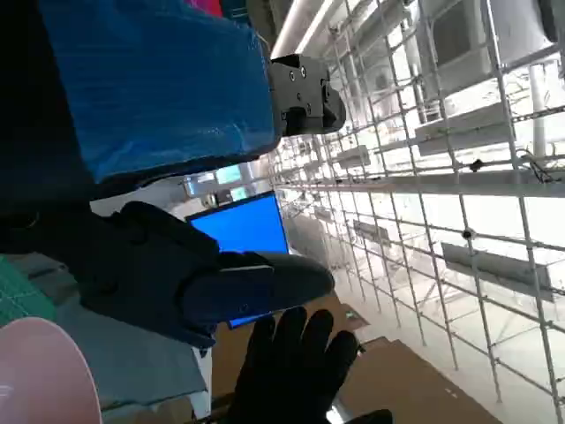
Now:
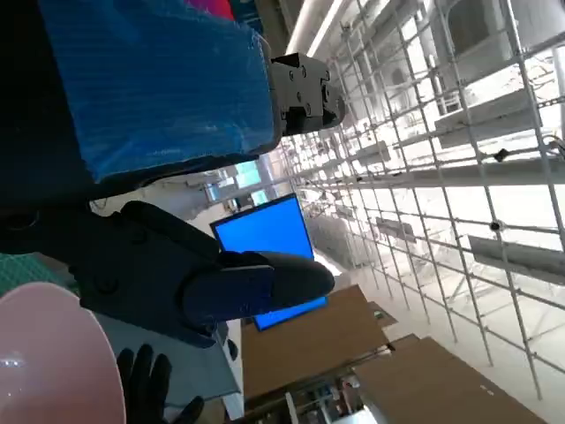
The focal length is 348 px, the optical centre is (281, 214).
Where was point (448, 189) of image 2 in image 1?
[424, 196]
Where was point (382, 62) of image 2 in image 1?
[367, 67]
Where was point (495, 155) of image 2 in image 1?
[471, 166]
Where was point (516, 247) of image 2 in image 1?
[485, 256]
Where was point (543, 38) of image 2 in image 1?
[521, 55]
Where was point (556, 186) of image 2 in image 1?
[526, 199]
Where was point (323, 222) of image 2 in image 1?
[301, 222]
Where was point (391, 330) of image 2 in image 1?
[362, 332]
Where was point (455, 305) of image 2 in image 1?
[425, 309]
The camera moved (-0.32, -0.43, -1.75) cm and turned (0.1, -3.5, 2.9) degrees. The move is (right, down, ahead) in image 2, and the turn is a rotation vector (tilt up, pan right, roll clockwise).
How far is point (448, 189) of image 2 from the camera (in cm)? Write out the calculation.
In image 1: (424, 196)
Lens distortion: small
Corrected for the turn = (424, 196) rotated by (-0.1, 3.5, -2.9) degrees = (448, 188)
Disparity in y = 188 - 189 = -1 px, too small to triangulate
Depth by eye ≈ 370.5 cm
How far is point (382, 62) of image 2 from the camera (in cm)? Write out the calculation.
In image 1: (367, 67)
Lens distortion: small
Corrected for the turn = (367, 67) rotated by (-0.1, 3.5, -2.9) degrees = (382, 61)
Disparity in y = 61 - 62 = -1 px, too small to triangulate
Depth by eye ≈ 396.3 cm
